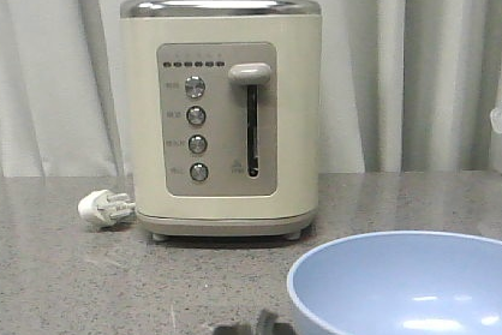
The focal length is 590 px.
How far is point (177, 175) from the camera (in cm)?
43.4
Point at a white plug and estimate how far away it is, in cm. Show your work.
Location: (102, 208)
Endpoints: (106, 190), (106, 226)
Apparent size = 226 - 190 = 36 px
True size ≈ 3.2 cm
Distance = focal length * true size / apparent size = 590 * 3.2 / 36 = 52.4 cm
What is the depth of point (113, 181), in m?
0.666
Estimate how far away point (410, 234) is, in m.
0.320
